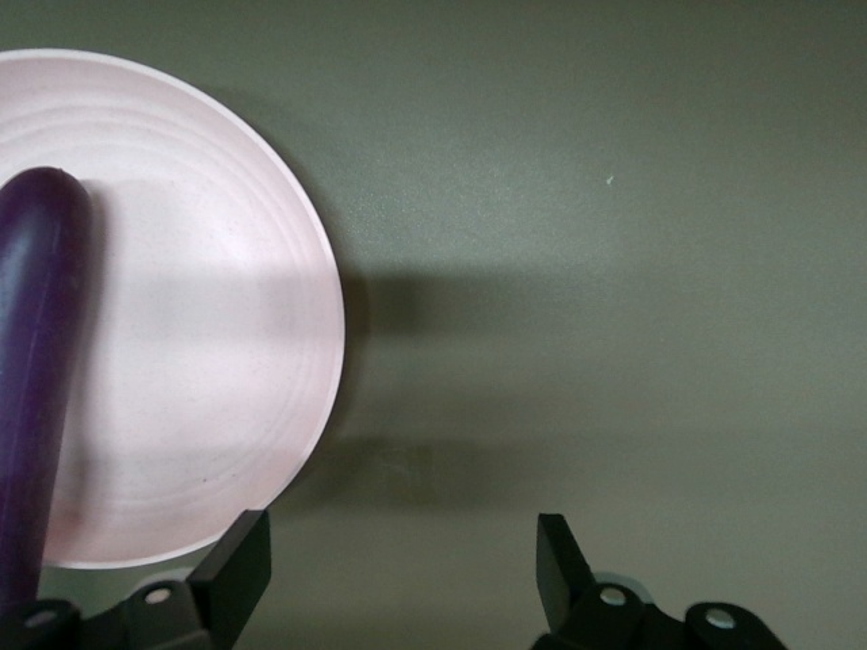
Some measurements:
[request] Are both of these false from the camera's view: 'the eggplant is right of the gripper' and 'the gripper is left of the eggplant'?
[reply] yes
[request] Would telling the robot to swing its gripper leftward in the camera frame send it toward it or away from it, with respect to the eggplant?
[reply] toward it
